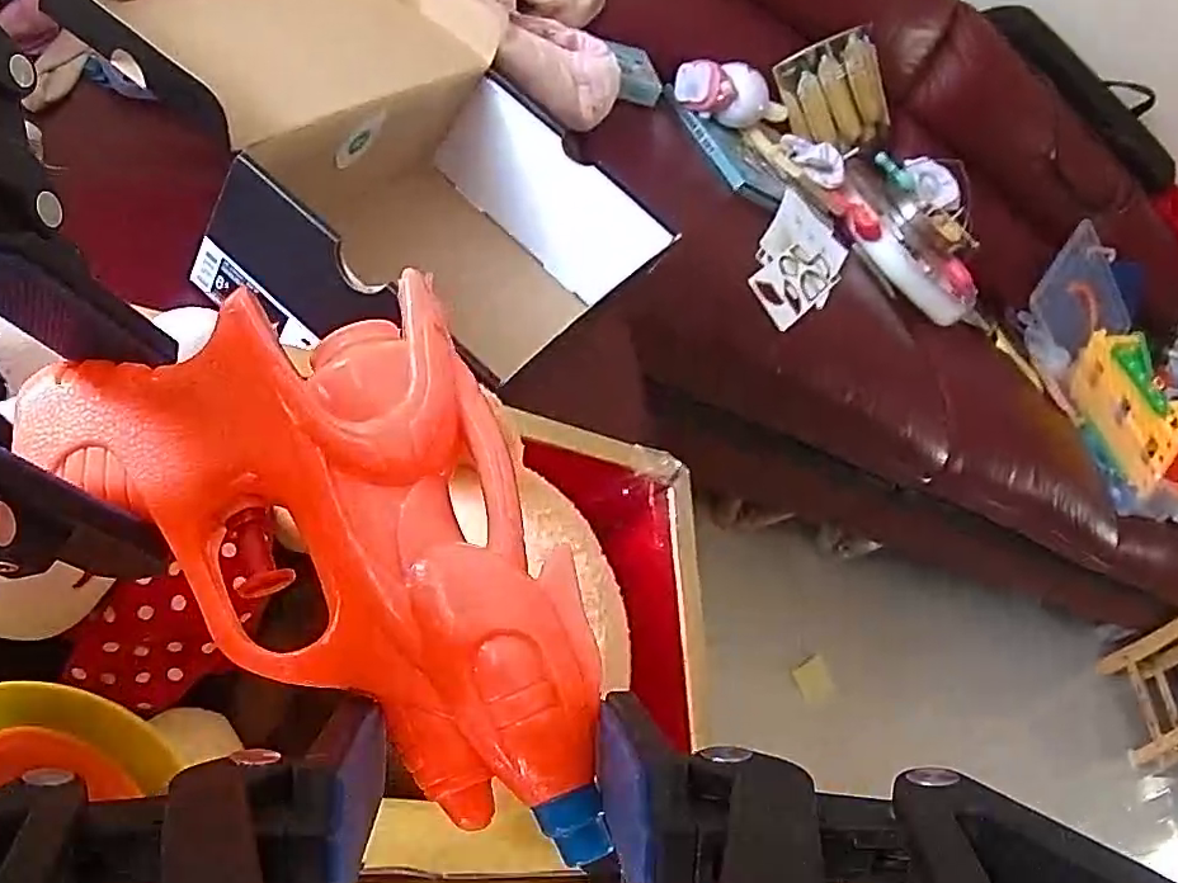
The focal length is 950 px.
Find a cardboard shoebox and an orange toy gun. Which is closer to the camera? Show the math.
Cardboard shoebox: pixel (316, 47), depth ≈ 67.0 cm
Orange toy gun: pixel (479, 665), depth ≈ 14.0 cm
Depths: 14.0 < 67.0
Closer to the camera: orange toy gun
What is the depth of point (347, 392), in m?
0.156
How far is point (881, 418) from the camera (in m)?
1.321
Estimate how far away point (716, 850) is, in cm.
9.9
